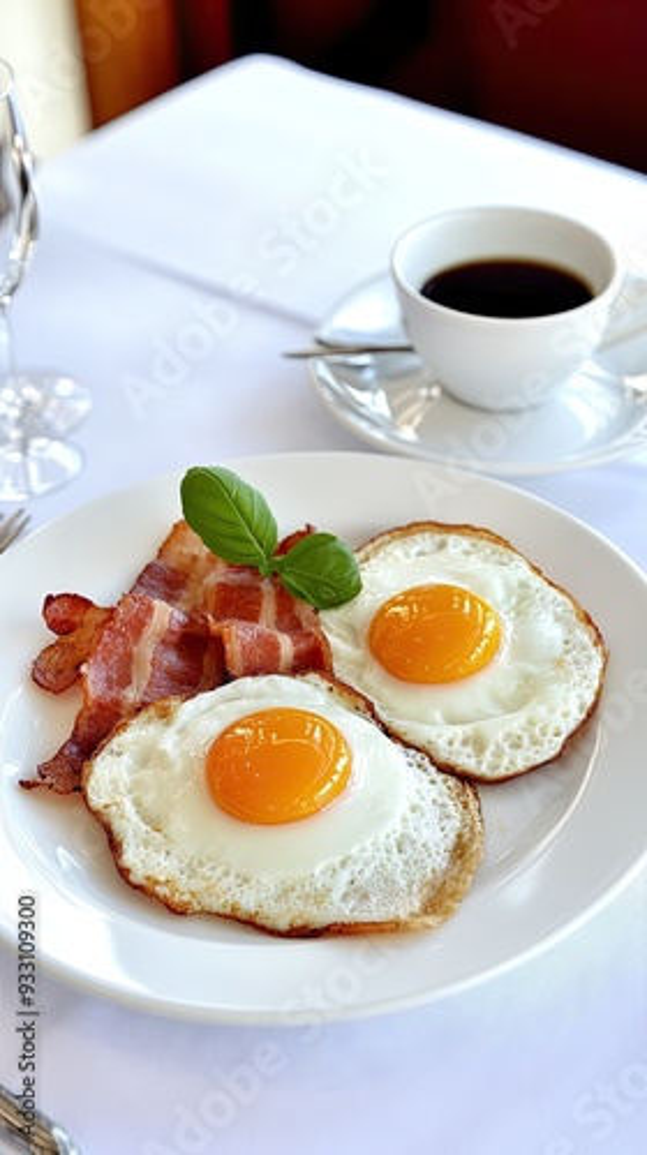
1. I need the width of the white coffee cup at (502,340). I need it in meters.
Around 0.077 m across.
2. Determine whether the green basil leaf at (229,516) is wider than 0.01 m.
Yes.
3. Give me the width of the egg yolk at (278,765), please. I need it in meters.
Something like 0.042 m.
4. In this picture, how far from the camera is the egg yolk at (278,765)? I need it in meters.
That's 0.647 m.
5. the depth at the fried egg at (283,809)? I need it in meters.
Close to 0.640 m.
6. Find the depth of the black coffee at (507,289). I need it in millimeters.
Maybe 827 mm.
